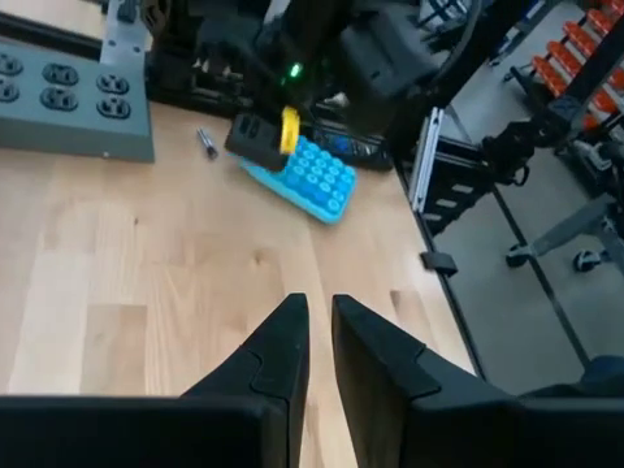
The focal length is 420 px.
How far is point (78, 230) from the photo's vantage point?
1.246 feet

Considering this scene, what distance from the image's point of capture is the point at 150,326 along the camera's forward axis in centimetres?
35.9

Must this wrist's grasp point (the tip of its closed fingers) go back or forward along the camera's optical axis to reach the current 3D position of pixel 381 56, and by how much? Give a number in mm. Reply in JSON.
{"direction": "forward", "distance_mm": 181}

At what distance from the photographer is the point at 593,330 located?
222.8 centimetres

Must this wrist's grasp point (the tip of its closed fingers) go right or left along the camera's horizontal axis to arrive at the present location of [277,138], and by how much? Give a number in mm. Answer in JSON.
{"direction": "left", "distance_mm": 34}

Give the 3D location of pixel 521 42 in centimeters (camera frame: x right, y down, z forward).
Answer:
(192.6, -176.5, 398.0)

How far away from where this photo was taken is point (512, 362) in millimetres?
1821

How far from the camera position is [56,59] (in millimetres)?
434

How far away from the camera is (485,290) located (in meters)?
2.024

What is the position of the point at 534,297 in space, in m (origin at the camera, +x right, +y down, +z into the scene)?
(1.115, 0.317, 2.166)

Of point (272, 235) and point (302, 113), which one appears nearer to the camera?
point (302, 113)

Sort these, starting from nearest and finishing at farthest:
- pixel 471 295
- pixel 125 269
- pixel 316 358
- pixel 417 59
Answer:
pixel 417 59, pixel 125 269, pixel 316 358, pixel 471 295

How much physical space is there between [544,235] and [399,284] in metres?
1.889

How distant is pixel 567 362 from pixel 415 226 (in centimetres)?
180.8

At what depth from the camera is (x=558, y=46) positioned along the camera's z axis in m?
3.753

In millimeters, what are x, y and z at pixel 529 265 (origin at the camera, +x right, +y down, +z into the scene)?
(1160, 171, 2310)

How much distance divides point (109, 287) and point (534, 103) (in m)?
4.059

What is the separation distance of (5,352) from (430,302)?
0.448 m

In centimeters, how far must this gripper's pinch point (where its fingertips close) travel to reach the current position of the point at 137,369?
28.3

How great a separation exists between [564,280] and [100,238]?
257.3cm

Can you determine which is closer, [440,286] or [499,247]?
[440,286]

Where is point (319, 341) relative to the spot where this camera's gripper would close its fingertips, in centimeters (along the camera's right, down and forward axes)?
(0.3, 8.9, 32.1)

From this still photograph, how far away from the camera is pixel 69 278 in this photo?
35.1 centimetres

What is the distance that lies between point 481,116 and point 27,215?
3.363 meters

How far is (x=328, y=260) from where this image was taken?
502mm

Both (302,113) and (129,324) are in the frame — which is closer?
(129,324)

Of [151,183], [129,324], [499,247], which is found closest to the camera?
[129,324]
